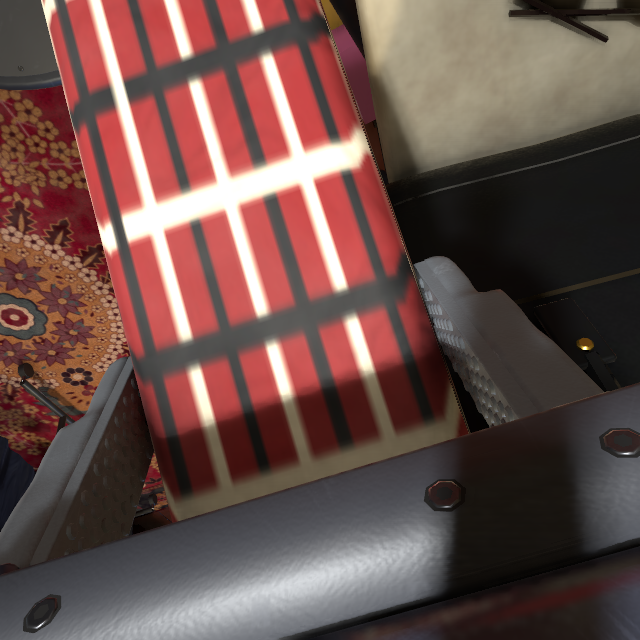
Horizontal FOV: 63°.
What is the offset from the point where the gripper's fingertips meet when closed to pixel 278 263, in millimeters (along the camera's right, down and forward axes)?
(0, -19, -24)

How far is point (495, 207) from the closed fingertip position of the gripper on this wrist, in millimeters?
233

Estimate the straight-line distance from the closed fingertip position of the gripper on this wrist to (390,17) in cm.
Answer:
24.6

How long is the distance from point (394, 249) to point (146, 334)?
6.8 cm

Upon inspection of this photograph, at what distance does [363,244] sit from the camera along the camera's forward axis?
0.428ft

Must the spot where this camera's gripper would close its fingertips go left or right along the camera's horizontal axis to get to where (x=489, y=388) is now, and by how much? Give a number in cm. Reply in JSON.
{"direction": "right", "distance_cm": 4.2}

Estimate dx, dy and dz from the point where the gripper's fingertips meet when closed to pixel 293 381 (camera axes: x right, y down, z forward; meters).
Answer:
(0.004, 0.010, -0.028)

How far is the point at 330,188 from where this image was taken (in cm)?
13.3

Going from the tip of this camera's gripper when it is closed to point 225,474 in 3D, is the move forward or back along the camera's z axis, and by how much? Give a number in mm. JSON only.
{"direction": "back", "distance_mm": 29}

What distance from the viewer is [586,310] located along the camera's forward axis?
0.282 metres

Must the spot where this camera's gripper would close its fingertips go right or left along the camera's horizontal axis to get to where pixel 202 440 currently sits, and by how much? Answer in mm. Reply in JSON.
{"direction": "left", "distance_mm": 19}

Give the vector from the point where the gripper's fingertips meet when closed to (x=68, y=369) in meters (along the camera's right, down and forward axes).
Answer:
(-0.795, 0.154, 1.503)

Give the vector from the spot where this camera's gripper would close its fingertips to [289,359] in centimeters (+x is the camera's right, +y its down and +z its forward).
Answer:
(0.3, 0.5, -2.7)

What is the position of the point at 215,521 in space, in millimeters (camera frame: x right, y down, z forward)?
(-14, 26, 67)

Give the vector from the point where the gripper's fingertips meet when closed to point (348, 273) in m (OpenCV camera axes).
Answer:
(0.018, -0.017, -0.026)

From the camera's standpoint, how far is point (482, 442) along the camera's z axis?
64mm

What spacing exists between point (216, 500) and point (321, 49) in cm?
12.1

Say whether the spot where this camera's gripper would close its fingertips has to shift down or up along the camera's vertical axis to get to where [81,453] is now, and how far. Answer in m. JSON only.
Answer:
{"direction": "down", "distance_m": 0.025}

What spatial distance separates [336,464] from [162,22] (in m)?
0.128

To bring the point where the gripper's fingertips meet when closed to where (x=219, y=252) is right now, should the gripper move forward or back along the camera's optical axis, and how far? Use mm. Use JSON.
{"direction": "back", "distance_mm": 22}
